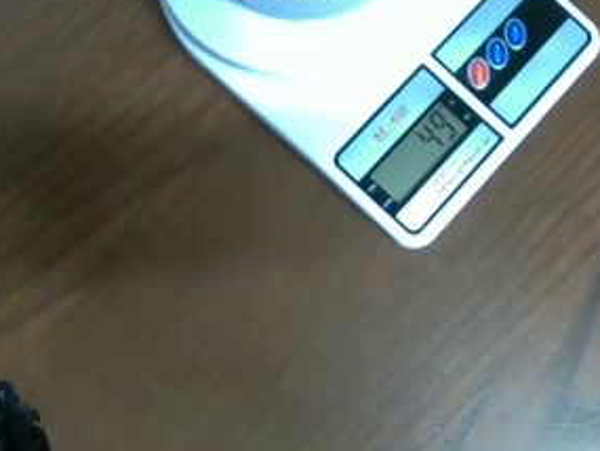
Please tell me the depth of the surface at column 407, row 72 as seen from the camera. Reply in plain English.
Depth: 33.6 centimetres.
Please tell me the depth of the display located at column 420, row 144 as seen from the camera. Reply in plain English.
Depth: 33.3 centimetres.
Please tell me the depth of the surface at column 253, row 340 as seen from the camera. Reply in plain English.
Depth: 34.2 centimetres.
Please tell me the depth of the surface at column 371, row 224 as seen from the camera. Reply in plain English.
Depth: 34.7 centimetres.
Please tell me the depth of the surface at column 493, row 167 as seen from the camera. Reply in plain English.
Depth: 33.2 centimetres.
Please tell me the depth of the surface at column 304, row 148 as seen from the camera. Reply in plain English.
Depth: 33.4 centimetres.
Need depth of the surface at column 91, row 133 from the camera. Reply in plain English.
Close to 36.9 centimetres.
